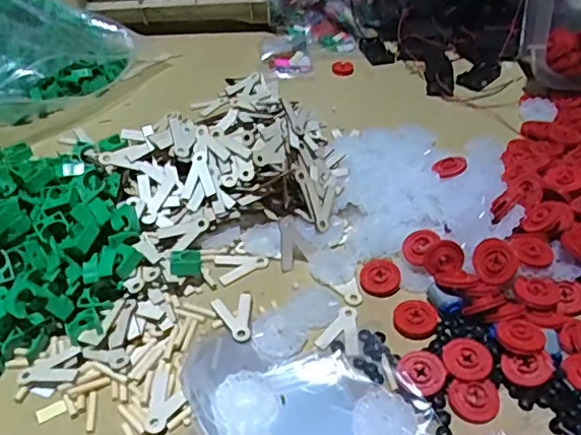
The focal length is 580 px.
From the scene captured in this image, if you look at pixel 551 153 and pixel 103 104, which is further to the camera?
pixel 103 104

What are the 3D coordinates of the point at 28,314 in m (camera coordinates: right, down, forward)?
(-0.191, 0.071, 0.422)

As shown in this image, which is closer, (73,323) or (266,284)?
(73,323)

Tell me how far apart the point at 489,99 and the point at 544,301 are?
0.333 metres

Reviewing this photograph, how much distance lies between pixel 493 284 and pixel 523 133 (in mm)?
251

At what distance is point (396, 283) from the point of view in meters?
0.468

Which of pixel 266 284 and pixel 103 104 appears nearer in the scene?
pixel 266 284

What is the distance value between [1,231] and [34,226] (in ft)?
0.075

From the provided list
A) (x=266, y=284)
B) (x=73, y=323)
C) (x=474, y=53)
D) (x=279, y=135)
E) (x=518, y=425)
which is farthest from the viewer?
(x=474, y=53)

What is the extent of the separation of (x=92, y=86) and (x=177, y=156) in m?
0.272

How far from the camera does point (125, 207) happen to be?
19.44 inches

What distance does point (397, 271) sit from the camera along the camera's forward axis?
1.542 ft

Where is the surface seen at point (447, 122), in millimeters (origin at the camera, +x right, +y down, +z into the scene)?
(178, -108, 656)

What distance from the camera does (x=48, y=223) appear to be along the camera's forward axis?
453mm

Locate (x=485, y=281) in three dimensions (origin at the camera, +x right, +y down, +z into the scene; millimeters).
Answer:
(148, 48, 442)

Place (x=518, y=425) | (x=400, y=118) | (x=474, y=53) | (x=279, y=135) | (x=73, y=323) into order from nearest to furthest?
(x=518, y=425) < (x=73, y=323) < (x=279, y=135) < (x=400, y=118) < (x=474, y=53)

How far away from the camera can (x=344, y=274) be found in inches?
18.74

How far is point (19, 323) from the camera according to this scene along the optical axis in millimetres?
418

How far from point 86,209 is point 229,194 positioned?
0.121 m

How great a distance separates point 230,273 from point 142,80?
14.72 inches

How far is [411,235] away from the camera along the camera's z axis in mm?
484

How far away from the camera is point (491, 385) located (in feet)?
1.268

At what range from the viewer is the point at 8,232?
1.452ft
